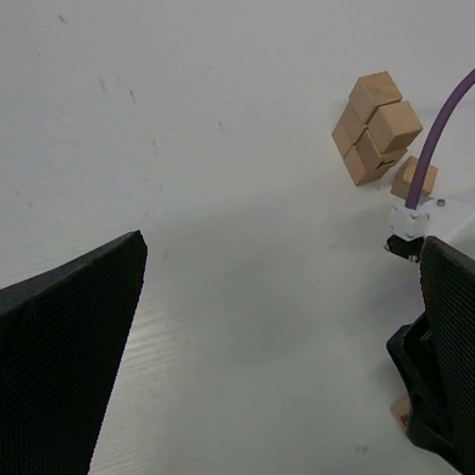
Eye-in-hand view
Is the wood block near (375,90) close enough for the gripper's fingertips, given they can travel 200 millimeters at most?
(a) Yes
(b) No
b
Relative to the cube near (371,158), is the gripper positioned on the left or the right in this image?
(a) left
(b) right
a
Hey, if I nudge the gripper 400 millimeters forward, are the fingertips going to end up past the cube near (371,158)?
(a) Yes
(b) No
a
